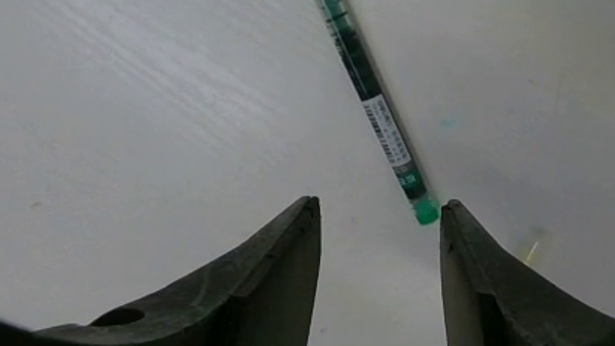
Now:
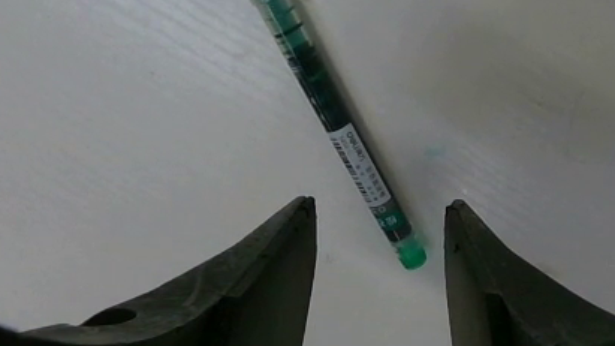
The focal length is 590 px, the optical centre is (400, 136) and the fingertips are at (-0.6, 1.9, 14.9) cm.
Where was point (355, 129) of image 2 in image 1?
[384, 98]
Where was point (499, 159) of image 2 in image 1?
[499, 127]
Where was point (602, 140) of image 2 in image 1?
[582, 111]
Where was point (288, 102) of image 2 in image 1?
[330, 78]
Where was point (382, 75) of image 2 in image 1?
[407, 56]
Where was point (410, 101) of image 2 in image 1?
[428, 77]
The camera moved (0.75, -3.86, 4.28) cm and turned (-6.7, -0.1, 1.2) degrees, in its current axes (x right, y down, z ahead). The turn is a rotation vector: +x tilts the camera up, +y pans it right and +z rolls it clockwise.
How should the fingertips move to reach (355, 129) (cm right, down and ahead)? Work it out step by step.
In image 1: (384, 98)
Lens distortion: small
Corrected for the turn = (384, 98) rotated by (6.7, 0.1, -1.2) degrees = (383, 28)
Disparity in y = 28 − 129 = -101 px
Pixels from centre = 28 − 136 = -108 px
Depth = (focal length × move down − pixels from centre × move ahead) / disparity = (590 × (-3.86) − (-108) × 4.28) / (-101) = (-2277.4 − (-462.24)) / (-101) = -1815.16 / (-101) = 18.0 cm
Right of the camera = (x − centre x) × depth / focal length = (355 − 400) × 18.0 / 590 = -1.4 cm
Down from the camera = (y − centre y) × depth / focal length = (129 − 136) × 18.0 / 590 = -0.2 cm
From the fingertips = (right, down, depth) − fingertips = (-1.4, -0.2, 18.0) − (-0.6, 1.9, 14.9) = (-0.8, -2.1, 3.1) cm
Between the fingers? no
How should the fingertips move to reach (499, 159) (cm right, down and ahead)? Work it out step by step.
In image 1: (499, 127)
Lens distortion: small
Corrected for the turn = (499, 127) rotated by (6.7, 0.1, -1.2) degrees = (500, 55)
Disparity in y = 55 − 159 = -104 px
Pixels from centre = 55 − 136 = -81 px
Depth = (focal length × move down − pixels from centre × move ahead) / disparity = (590 × (-3.86) − (-81) × 4.28) / (-104) = (-2277.4 − (-346.68)) / (-104) = -1930.72 / (-104) = 18.6 cm
Right of the camera = (x − centre x) × depth / focal length = (499 − 400) × 18.6 / 590 = 3.1 cm
Down from the camera = (y − centre y) × depth / focal length = (159 − 136) × 18.6 / 590 = 0.7 cm
From the fingertips = (right, down, depth) − fingertips = (3.1, 0.7, 18.6) − (-0.6, 1.9, 14.9) = (3.7, -1.2, 3.7) cm
Between the fingers? no
